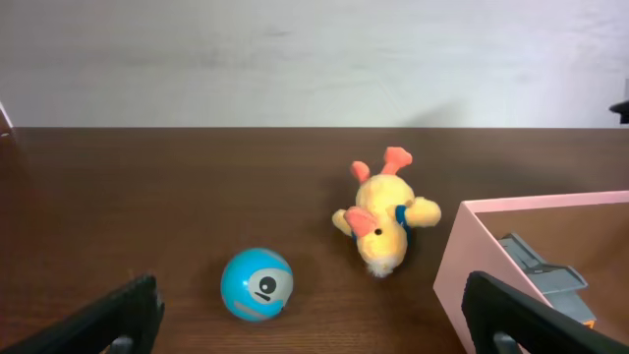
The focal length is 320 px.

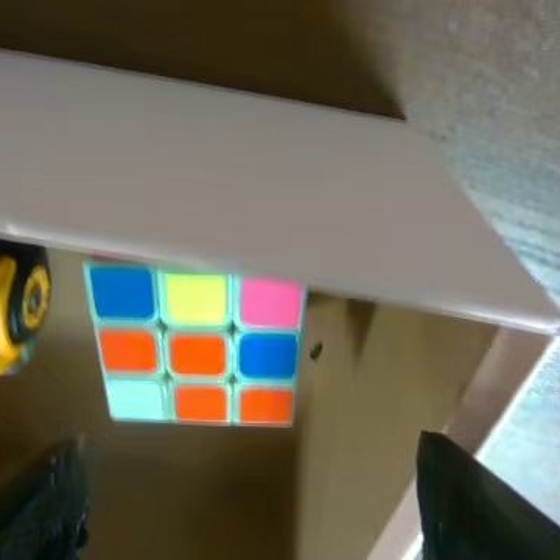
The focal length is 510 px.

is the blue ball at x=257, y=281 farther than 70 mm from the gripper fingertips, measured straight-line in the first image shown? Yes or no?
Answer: yes
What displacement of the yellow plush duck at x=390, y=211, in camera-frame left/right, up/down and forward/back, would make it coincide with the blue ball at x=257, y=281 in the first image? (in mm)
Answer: 120 mm left, then 43 mm down, then 87 mm back
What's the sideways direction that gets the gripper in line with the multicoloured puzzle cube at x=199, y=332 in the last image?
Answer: left
